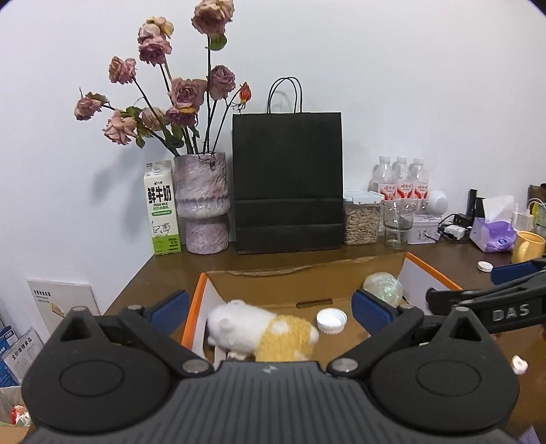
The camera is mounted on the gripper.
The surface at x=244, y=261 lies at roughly 0.572 m from the camera.
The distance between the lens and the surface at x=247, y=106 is 0.619 m.
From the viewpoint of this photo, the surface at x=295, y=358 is 0.217 m away.
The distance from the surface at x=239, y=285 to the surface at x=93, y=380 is 0.327 m.
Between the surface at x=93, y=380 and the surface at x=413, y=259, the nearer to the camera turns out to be the surface at x=93, y=380.
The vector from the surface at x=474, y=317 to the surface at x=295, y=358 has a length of 0.179 m.
